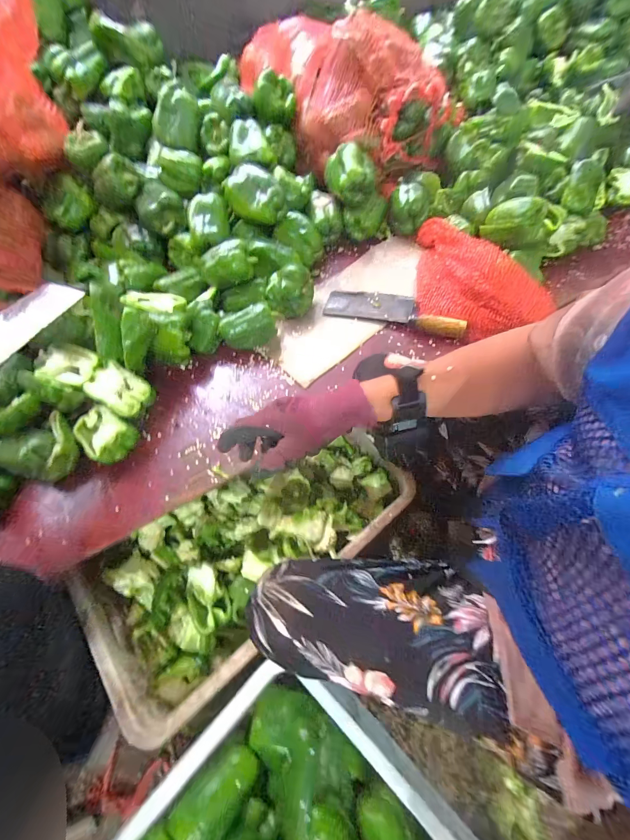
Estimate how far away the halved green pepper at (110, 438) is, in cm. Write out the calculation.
Endpoints: (76, 419), (130, 453)
True span ~ 9.6 cm
Apparent span = sqrt((130 - 76)**2 + (453 - 419)**2) = 64 px
Focal length ~ 330 px
Depth = focal length * true span / apparent span = 330 * 9.6 / 64 = 49.5 cm
